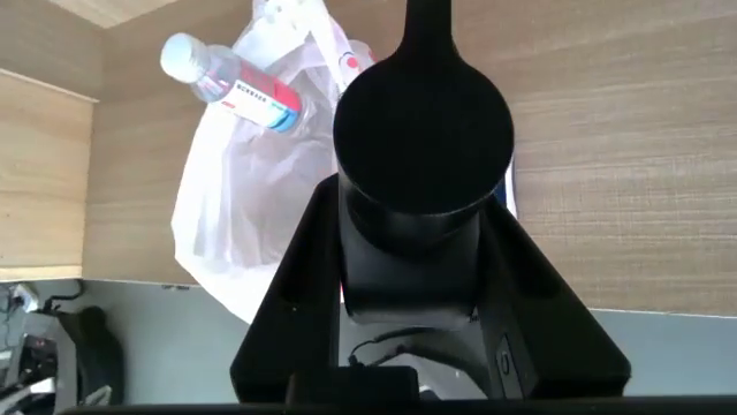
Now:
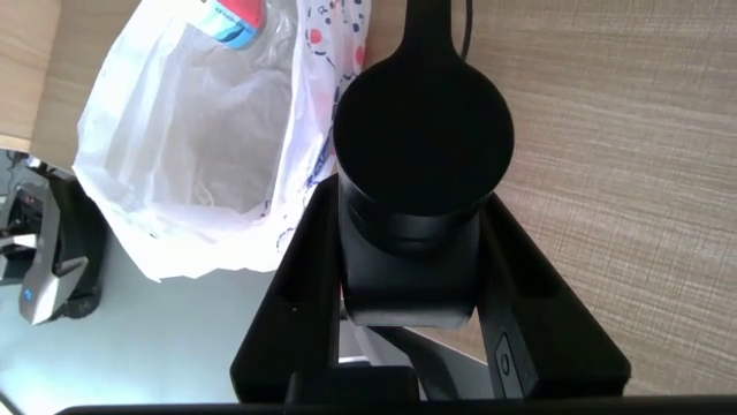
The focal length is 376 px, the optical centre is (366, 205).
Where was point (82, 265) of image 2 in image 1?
[106, 395]
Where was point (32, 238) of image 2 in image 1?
[49, 382]
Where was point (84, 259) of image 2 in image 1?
[107, 389]
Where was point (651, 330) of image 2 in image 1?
[672, 236]
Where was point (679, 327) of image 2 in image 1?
[690, 226]
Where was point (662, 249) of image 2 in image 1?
[656, 178]
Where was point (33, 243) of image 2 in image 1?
[51, 388]
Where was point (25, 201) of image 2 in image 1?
[35, 346]
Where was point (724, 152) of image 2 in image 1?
[669, 102]
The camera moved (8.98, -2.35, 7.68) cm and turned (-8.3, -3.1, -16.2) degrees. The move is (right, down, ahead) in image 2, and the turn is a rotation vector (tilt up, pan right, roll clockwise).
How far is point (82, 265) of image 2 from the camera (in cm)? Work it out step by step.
In image 1: (106, 395)
Lens distortion: small
Corrected for the turn = (106, 395) rotated by (8.3, 3.1, 16.2) degrees = (114, 257)
Disparity in x = 114 - 82 = 32 px
Pixels from centre = 114 - 366 = -252 px
Depth = (focal length * move right - pixels from centre * move ahead) / disparity = (376 * 8.98 - (-252) * 7.68) / 32 = (3376.48 - (-1935.36)) / 32 = 5311.84 / 32 = 166.0 cm
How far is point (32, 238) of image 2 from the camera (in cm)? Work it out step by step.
In image 1: (49, 382)
Lens distortion: small
Corrected for the turn = (49, 382) rotated by (8.3, 3.1, 16.2) degrees = (67, 231)
Disparity in x = 67 - 32 = 35 px
Pixels from centre = 67 - 366 = -299 px
Depth = (focal length * move right - pixels from centre * move ahead) / disparity = (376 * 8.98 - (-299) * 7.68) / 35 = (3376.48 - (-2296.32)) / 35 = 5672.8 / 35 = 162.1 cm
